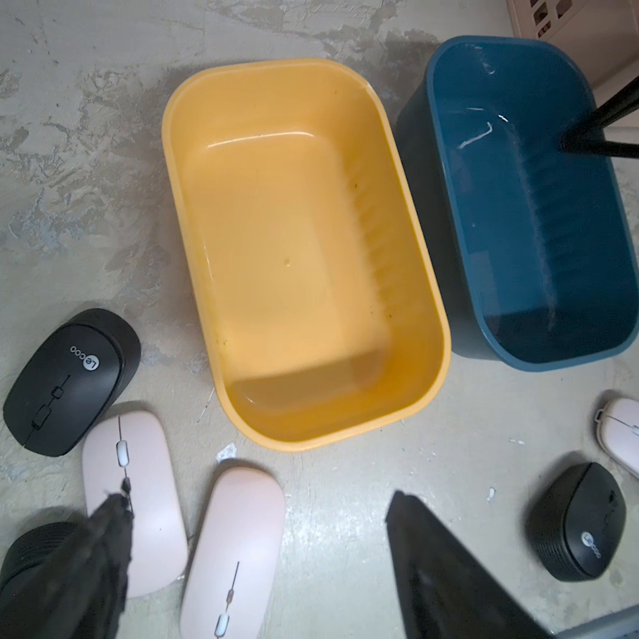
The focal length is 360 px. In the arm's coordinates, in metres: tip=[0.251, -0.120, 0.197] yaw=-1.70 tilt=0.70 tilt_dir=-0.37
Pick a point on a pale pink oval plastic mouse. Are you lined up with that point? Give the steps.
Pale pink oval plastic mouse: at (232, 571)
Spot straight below the gripper: (221, 432)
Offset right in the picture: about 0.010 m
Offset up in the picture: about -0.087 m
Picture right, in the arm's axes = (cos(yaw), sin(yaw)) = (cos(-1.70), sin(-1.70)) = (-0.129, -0.992)
Picture up, in the arm's axes = (-sin(yaw), cos(yaw)) = (0.992, -0.129)
Move = offset right * picture right + offset up * picture up = 0.010 * (-0.129, -0.992) + (-0.087) * (0.992, -0.129) = (-0.088, 0.001) m
Goal = tip + move = (0.251, -0.120) + (-0.088, 0.001) = (0.163, -0.119) m
Length of the move = sqrt((-0.088)^2 + 0.001^2) = 0.088 m
Lined up (within 0.02 m)? 0.088 >= 0.02, so no
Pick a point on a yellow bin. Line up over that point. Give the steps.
Yellow bin: at (324, 320)
Spot straight below the gripper: (221, 432)
Offset right in the picture: about 0.082 m
Offset up in the picture: about 0.082 m
Picture right, in the arm's axes = (cos(yaw), sin(yaw)) = (cos(-1.70), sin(-1.70)) = (-0.129, -0.992)
Picture up, in the arm's axes = (-sin(yaw), cos(yaw)) = (0.992, -0.129)
Move = offset right * picture right + offset up * picture up = 0.082 * (-0.129, -0.992) + 0.082 * (0.992, -0.129) = (0.071, -0.092) m
Goal = tip + move = (0.251, -0.120) + (0.071, -0.092) = (0.322, -0.212) m
Length of the move = sqrt(0.071^2 + (-0.092)^2) = 0.116 m
Lined up before the move (within 0.02 m)? 0.116 >= 0.02, so no
